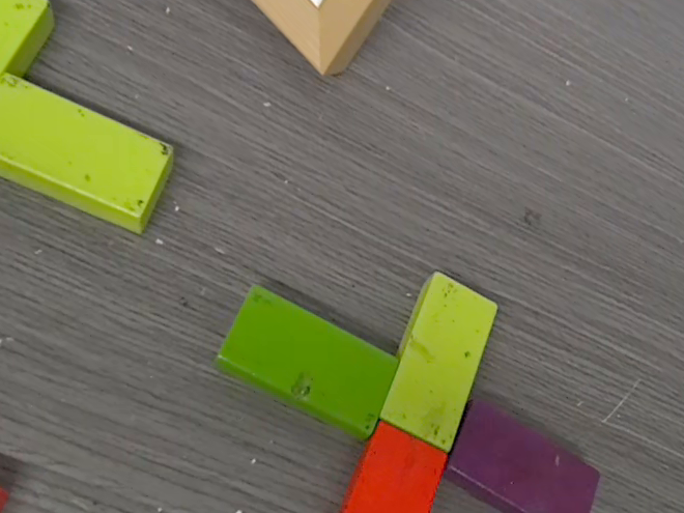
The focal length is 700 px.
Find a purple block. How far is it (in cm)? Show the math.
Pixel: (505, 459)
Endpoints: (457, 435), (590, 511)
Size in the image = sqrt((590 - 457)^2 + (511 - 435)^2) = 153 px
Physical size: about 5.9 cm
Depth = focal length * physical size / size in the image = 700 * 5.9 / 153 = 27.0 cm
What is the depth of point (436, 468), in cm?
24.7
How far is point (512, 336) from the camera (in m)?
0.29
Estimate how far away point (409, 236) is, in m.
0.29
